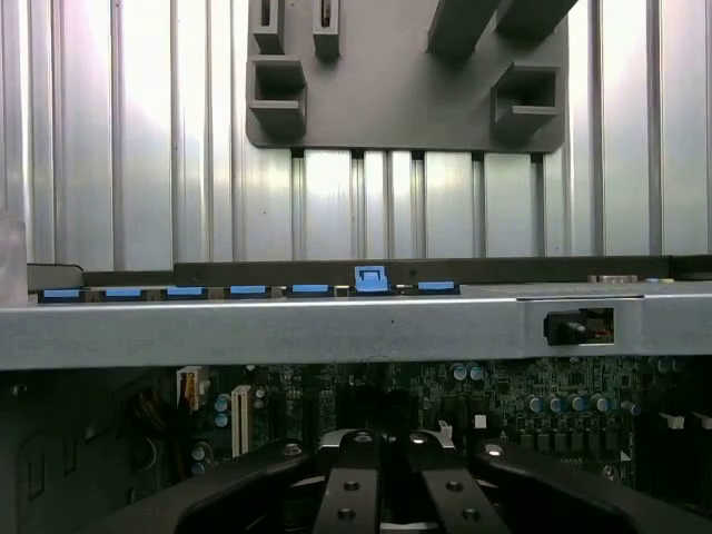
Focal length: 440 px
[INFO] the case wall at (279, 327) depth from viewpoint: 120 mm
[INFO] nearer item, pixel (651, 314) vs pixel (685, 444): pixel (651, 314)
[INFO] camera-to-motherboard at (501, 389) distance: 268 mm
[INFO] camera depth of pixel (590, 452): 266 mm
[INFO] distance from the case wall at (279, 327) to pixel (685, 444): 279 mm
[INFO] pixel (269, 164) z-depth: 289 mm
[INFO] pixel (535, 193) z-depth: 289 mm
